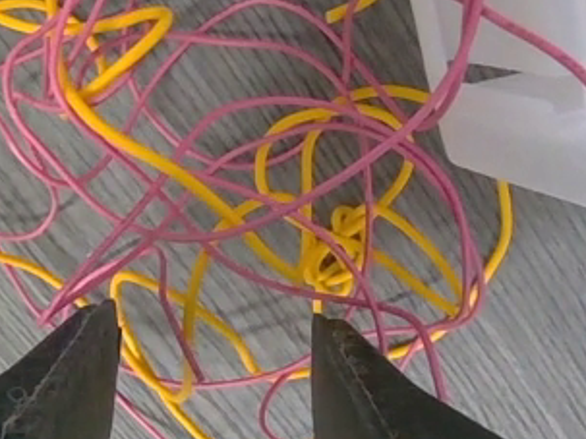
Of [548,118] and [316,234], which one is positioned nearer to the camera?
[548,118]

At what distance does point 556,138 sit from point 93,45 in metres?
0.090

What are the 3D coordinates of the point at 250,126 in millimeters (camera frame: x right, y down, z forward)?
(-9, -18, 165)

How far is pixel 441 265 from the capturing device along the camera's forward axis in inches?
6.73

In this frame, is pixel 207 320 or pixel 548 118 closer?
pixel 548 118

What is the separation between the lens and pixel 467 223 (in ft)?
0.543

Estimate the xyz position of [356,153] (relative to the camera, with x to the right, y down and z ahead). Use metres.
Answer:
(0.012, -0.013, 0.164)

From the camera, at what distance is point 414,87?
15.7 centimetres

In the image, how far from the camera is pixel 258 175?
0.166 metres

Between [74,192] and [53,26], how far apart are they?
38 millimetres

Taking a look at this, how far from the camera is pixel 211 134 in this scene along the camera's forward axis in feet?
0.546

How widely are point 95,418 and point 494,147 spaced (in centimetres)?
6.9

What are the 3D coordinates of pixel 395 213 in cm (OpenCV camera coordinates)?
(2.0, -0.1, 16.9)

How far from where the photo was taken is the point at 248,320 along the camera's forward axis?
18.8 cm

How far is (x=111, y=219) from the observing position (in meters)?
0.177

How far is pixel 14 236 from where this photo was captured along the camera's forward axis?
7.25 inches

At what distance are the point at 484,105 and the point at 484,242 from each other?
2.34 inches

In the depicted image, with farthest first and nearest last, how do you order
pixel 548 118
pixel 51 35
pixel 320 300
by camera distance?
1. pixel 320 300
2. pixel 51 35
3. pixel 548 118

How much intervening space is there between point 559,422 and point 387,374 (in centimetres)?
9.6

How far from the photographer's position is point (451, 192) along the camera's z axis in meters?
0.160

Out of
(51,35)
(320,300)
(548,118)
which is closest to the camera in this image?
(548,118)

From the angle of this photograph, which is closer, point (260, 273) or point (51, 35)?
point (51, 35)
